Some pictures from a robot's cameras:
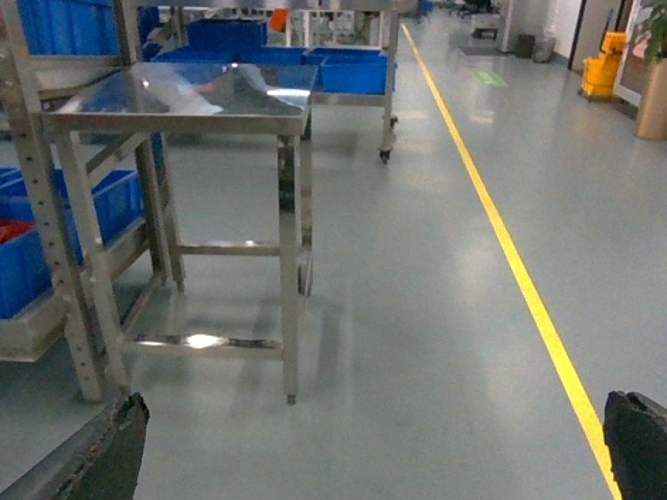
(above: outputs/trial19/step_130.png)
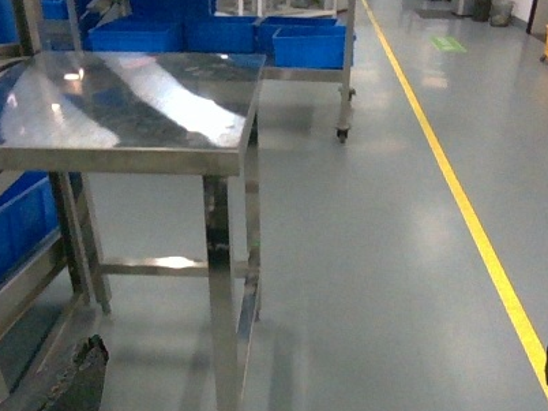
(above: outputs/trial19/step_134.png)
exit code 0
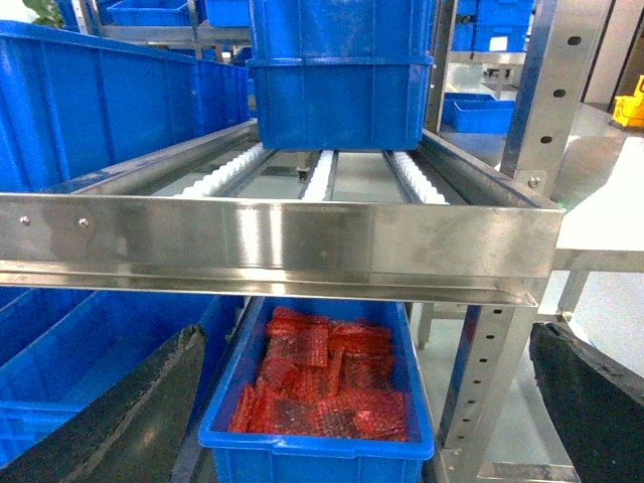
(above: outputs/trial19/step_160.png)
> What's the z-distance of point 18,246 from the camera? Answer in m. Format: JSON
{"value_m": 0.39}
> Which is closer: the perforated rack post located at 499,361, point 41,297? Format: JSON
{"value": "perforated rack post located at 499,361"}
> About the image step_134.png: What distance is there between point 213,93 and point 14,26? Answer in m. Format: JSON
{"value_m": 0.67}
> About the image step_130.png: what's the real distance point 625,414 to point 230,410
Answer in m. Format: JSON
{"value_m": 1.52}
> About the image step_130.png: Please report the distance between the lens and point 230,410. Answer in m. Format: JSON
{"value_m": 1.52}
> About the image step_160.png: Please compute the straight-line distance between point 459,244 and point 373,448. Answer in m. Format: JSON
{"value_m": 0.37}
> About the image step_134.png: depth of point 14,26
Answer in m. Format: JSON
{"value_m": 1.37}
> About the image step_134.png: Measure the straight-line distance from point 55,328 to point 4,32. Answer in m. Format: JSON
{"value_m": 0.78}
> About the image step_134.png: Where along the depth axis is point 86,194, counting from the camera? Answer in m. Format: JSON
{"value_m": 1.51}
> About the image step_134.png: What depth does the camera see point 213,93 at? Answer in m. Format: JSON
{"value_m": 1.03}
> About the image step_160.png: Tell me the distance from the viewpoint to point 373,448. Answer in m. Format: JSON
{"value_m": 0.59}
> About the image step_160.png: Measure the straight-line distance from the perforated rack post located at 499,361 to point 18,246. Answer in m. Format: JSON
{"value_m": 0.67}
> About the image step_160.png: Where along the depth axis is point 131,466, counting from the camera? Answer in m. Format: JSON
{"value_m": 0.07}
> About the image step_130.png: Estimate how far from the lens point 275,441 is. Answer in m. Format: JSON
{"value_m": 1.42}
